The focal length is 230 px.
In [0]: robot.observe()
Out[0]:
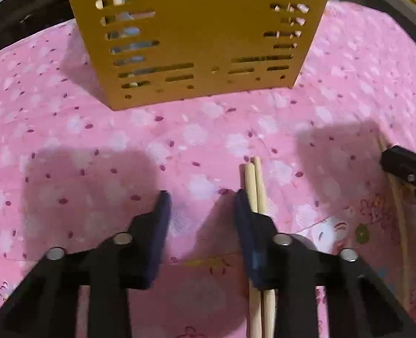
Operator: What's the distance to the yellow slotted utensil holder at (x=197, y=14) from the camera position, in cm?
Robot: Around 9.9 centimetres
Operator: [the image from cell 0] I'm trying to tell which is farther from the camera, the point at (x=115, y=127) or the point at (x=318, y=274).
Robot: The point at (x=115, y=127)
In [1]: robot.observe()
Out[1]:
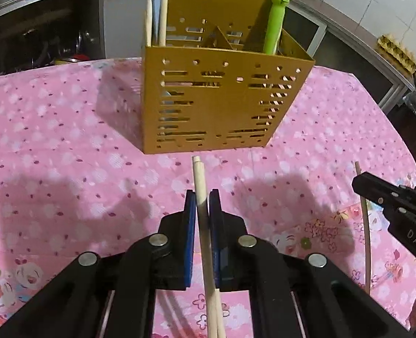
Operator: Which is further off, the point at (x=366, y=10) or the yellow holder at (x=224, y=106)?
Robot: The point at (x=366, y=10)
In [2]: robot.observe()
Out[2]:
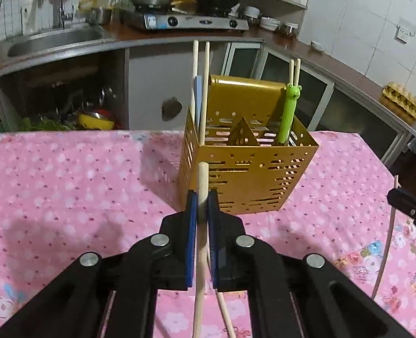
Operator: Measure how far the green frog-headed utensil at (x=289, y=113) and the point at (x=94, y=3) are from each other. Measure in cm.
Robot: Around 127.6 centimetres
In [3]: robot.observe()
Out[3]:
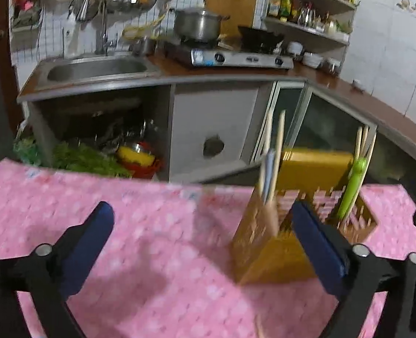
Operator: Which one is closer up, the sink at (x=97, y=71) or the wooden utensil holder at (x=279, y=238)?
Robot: The wooden utensil holder
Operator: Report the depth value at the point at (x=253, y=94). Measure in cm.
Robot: Around 120.1 centimetres
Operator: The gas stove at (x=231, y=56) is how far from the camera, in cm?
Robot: Around 98.2 centimetres
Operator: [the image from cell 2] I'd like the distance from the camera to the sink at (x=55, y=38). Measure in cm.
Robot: Around 73.4 centimetres
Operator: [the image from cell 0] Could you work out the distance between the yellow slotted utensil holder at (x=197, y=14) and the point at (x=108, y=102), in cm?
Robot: Around 8.8 centimetres
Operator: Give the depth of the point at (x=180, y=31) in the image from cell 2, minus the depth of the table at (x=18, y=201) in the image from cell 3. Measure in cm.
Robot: 67.2 centimetres
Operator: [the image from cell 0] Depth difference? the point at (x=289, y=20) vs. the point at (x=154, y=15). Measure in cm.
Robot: Around 2.0 centimetres
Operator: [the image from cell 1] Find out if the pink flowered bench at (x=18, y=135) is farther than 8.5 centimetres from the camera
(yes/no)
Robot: Yes
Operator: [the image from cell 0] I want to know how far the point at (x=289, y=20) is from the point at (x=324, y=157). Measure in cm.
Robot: Around 9.6 centimetres
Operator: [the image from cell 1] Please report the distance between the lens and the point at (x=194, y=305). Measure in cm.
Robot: Around 17.0 centimetres
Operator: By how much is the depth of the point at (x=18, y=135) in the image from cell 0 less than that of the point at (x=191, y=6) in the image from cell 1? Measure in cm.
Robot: 3.4 centimetres
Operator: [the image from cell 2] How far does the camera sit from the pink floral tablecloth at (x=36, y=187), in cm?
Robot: Around 26.9 centimetres
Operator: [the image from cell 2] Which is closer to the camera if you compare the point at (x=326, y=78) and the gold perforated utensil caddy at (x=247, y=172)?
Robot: The gold perforated utensil caddy at (x=247, y=172)
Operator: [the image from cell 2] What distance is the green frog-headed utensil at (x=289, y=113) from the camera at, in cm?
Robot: Around 27.8 centimetres
